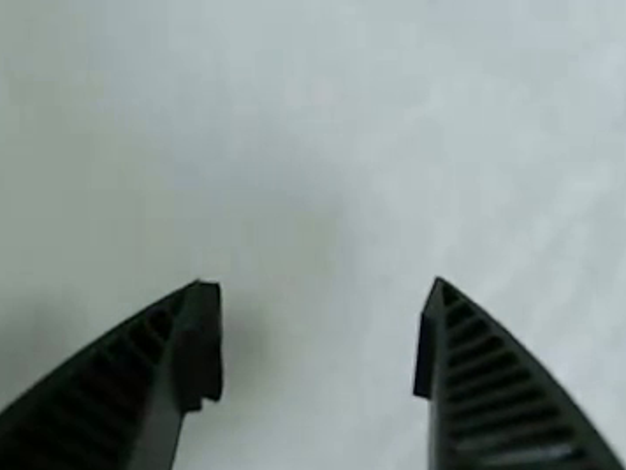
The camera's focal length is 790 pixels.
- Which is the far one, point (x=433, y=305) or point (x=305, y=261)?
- Point (x=305, y=261).
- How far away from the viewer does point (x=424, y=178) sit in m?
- About 0.176 m.
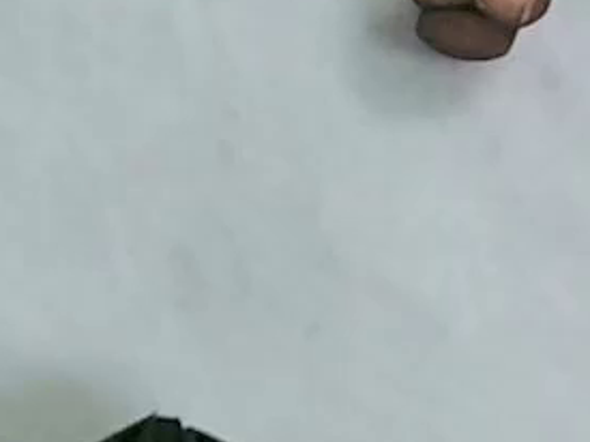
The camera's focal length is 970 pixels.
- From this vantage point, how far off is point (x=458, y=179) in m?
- About 0.155 m.
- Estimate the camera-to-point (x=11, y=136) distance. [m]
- About 0.158 m.
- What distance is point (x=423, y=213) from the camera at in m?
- About 0.154 m.
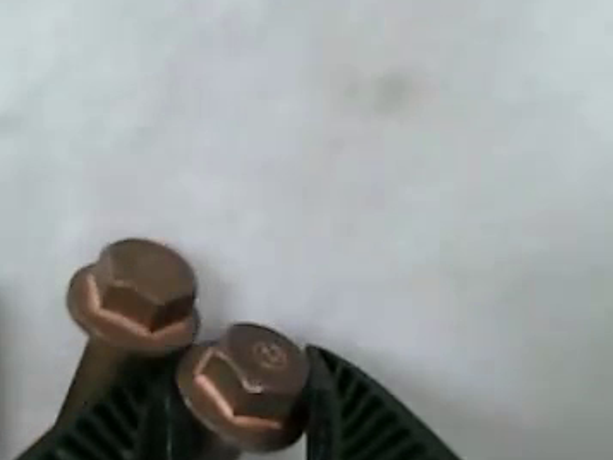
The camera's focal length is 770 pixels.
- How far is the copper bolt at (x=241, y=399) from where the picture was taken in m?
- About 0.116 m.
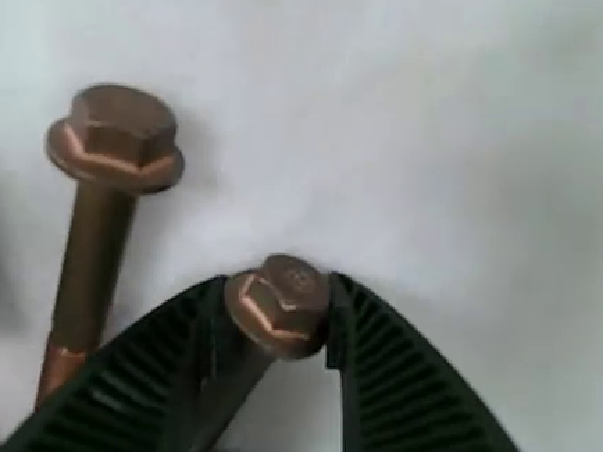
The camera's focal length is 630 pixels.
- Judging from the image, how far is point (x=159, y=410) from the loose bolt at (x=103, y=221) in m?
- About 0.035 m.
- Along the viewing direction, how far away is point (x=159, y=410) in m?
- About 0.095 m.
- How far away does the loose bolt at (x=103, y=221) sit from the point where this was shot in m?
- About 0.110 m.
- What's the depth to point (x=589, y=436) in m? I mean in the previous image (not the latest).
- About 0.152 m.
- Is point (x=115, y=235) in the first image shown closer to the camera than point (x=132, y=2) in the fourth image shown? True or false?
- False.
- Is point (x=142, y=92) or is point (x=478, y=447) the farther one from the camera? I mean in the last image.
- Point (x=142, y=92).
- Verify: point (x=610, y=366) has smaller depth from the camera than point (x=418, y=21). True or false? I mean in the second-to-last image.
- False.
